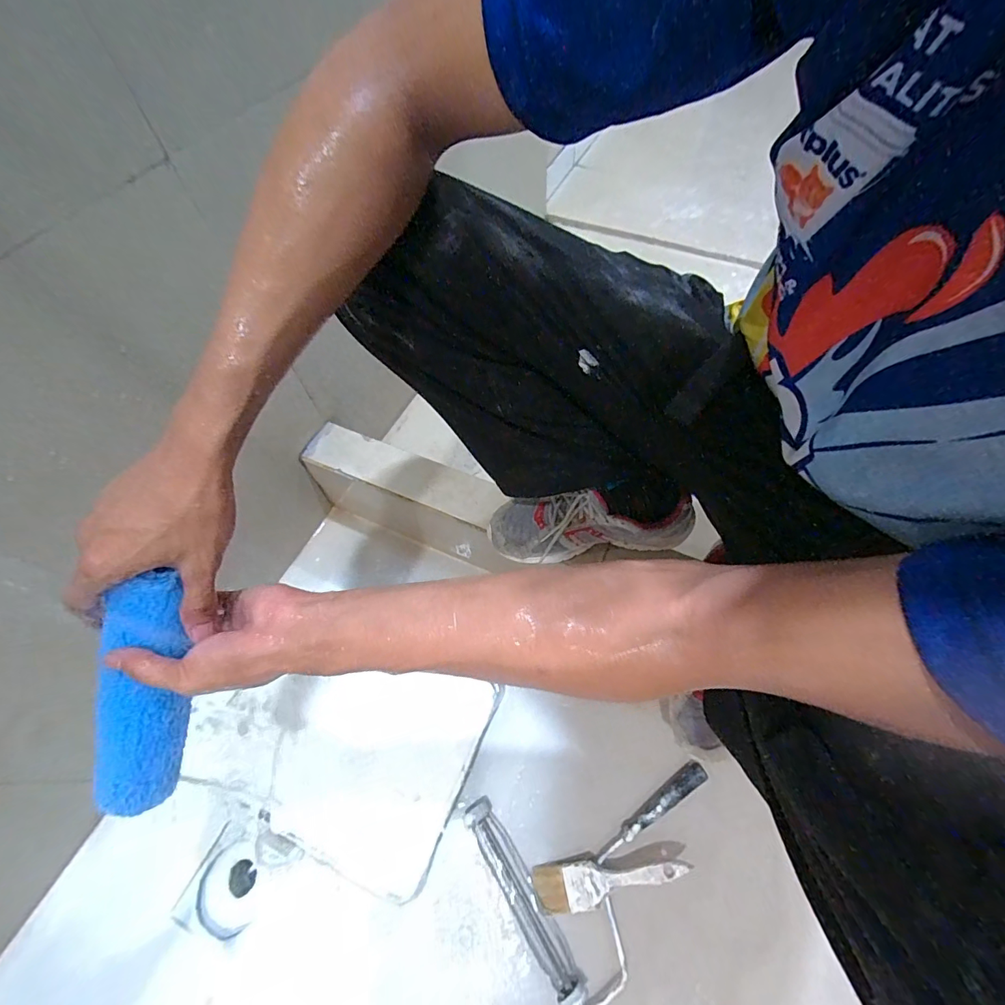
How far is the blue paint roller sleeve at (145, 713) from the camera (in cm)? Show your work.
Opposite edges: (142, 573), (142, 813)
Physical size across the line of sight ≈ 18.8 cm
Size in pixels = 813 - 573 = 240 px
Focal length ≈ 450 px
Distance = focal length × physical size / size in pixels = 450 × 18.8 / 240 = 35.2 cm
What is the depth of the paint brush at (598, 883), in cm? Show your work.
Opposite edges: (533, 887), (691, 869)
Physical size across the line of sight ≈ 20.8 cm
Size in pixels = √((691 - 533)² + (887 - 869)²) = 159 px
Distance = focal length × physical size / size in pixels = 450 × 20.8 / 159 = 58.9 cm
